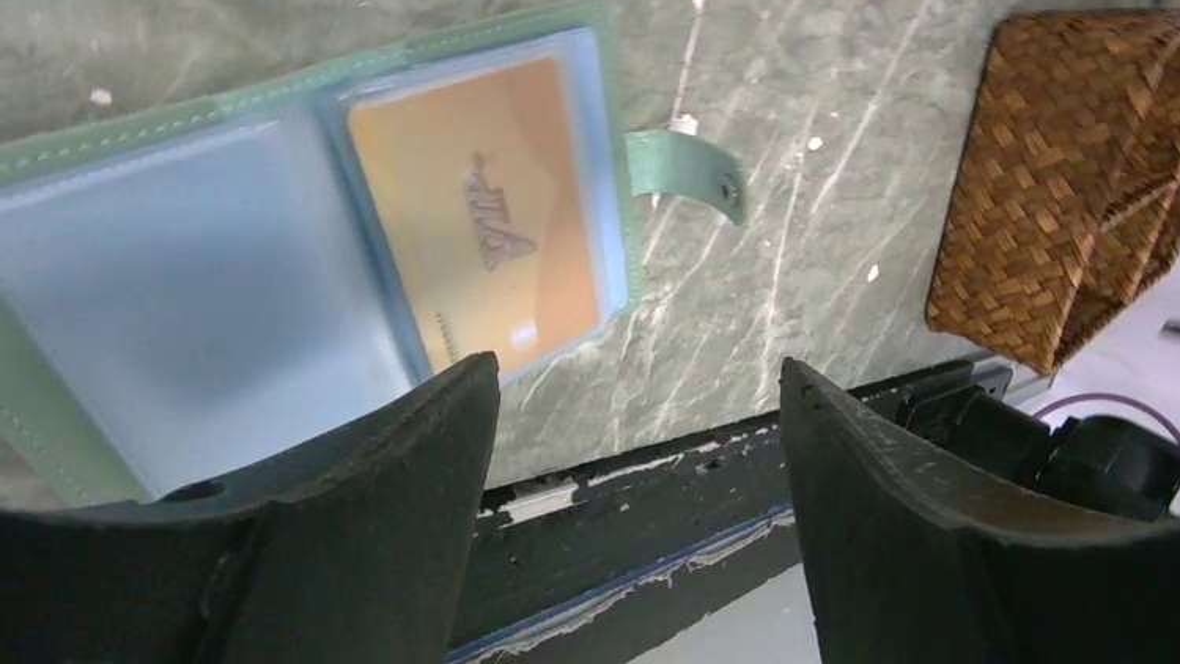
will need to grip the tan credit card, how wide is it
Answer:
It's about 2.2 inches across.
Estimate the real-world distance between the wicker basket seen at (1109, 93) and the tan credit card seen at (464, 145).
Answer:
The distance is about 12.2 inches.
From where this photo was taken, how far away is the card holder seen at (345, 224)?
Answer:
The depth is 6.4 inches.
